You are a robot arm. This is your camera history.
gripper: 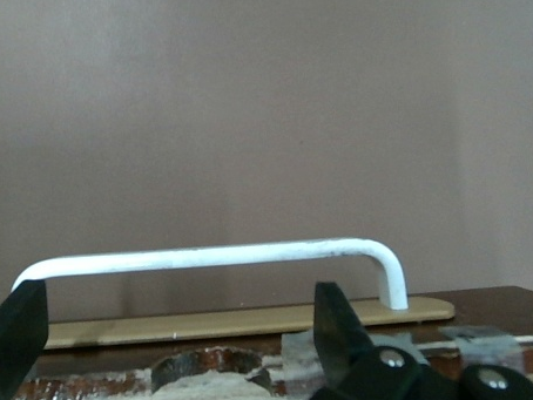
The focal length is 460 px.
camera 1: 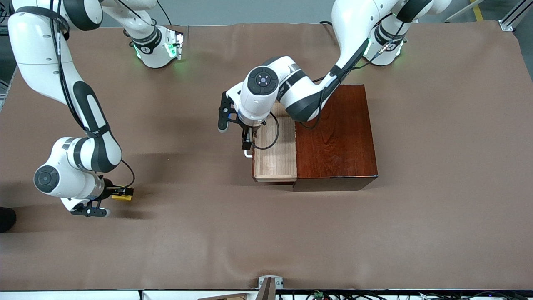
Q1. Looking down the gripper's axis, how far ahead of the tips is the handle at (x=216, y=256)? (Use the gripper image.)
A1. 46 millimeters

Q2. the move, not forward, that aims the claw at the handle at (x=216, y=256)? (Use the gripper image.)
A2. 14 millimeters right; 2 millimeters up

